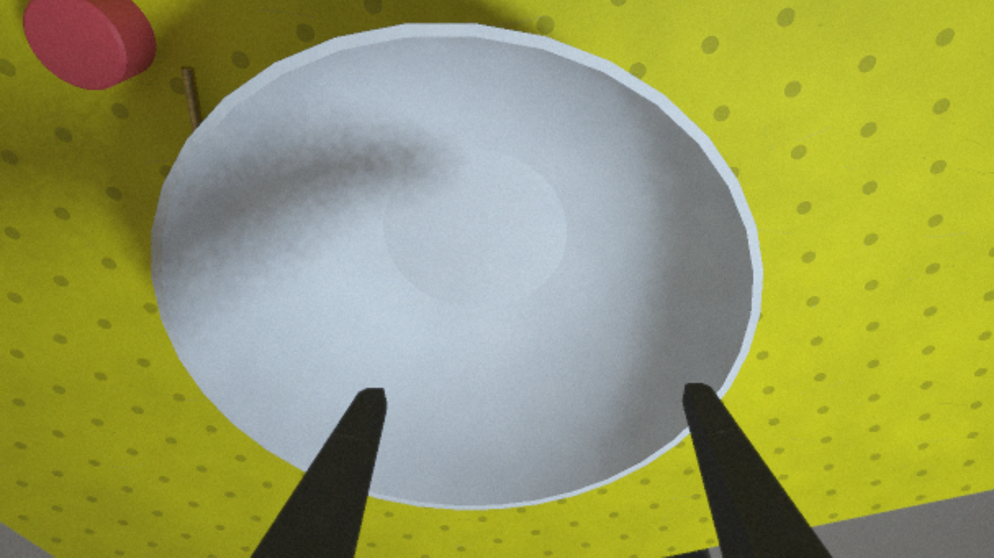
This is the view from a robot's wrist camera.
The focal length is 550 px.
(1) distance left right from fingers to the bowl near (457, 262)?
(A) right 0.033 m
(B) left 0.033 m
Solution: B
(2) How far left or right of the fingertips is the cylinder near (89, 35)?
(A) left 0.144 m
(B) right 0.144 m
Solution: A
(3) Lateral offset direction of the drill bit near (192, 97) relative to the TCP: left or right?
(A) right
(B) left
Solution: B
